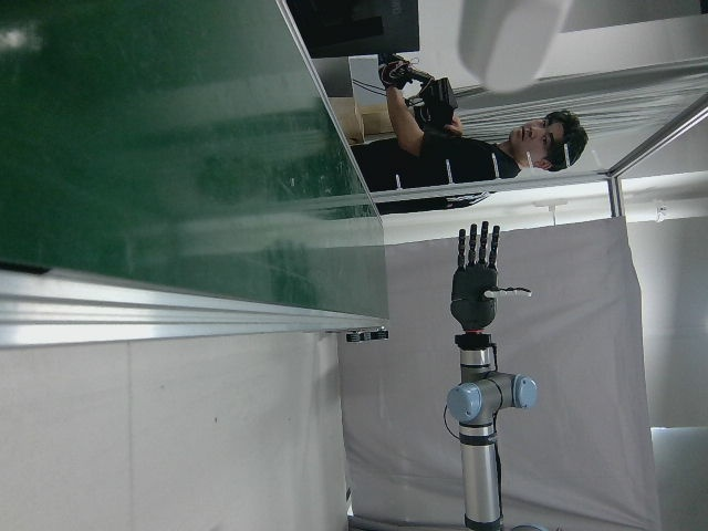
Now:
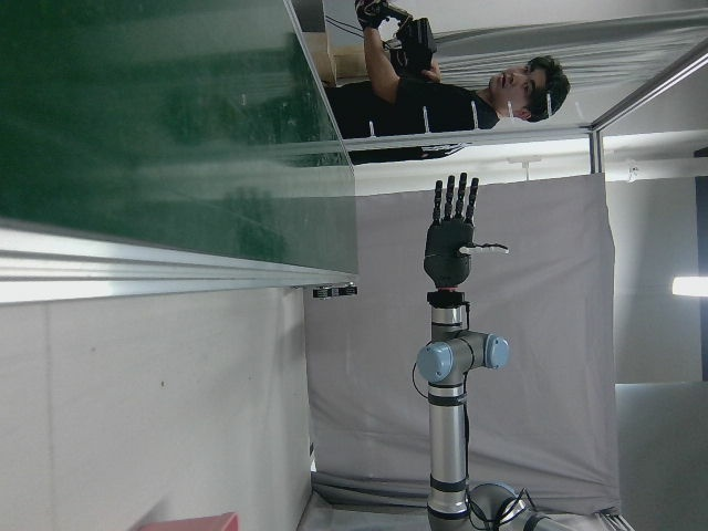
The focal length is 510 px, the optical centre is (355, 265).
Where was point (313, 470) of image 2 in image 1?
[350, 514]
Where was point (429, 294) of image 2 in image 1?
[457, 337]
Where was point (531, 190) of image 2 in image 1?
[553, 235]
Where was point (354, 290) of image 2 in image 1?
[385, 334]
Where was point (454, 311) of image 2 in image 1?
[481, 353]
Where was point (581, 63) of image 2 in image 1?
[600, 110]
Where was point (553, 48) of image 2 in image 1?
[571, 97]
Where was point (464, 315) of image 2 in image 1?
[491, 357]
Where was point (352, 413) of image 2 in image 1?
[386, 456]
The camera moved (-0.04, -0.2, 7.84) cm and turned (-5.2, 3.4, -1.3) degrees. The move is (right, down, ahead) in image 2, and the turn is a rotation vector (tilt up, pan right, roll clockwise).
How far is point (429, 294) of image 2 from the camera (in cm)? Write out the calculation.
In image 1: (457, 337)
Lens distortion: small
Without the rotation = (457, 337) rotated by (5.2, -3.4, 1.3) degrees = (424, 292)
Disparity in x = 424 - 429 = -5 px, too small to triangulate
Depth by eye ~ 123.0 cm
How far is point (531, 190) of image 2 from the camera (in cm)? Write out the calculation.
In image 1: (553, 235)
Lens distortion: small
Without the rotation = (553, 235) rotated by (5.2, -3.4, 1.3) degrees = (522, 193)
Disparity in x = 522 - 531 = -9 px, too small to triangulate
Depth by eye ~ 158.1 cm
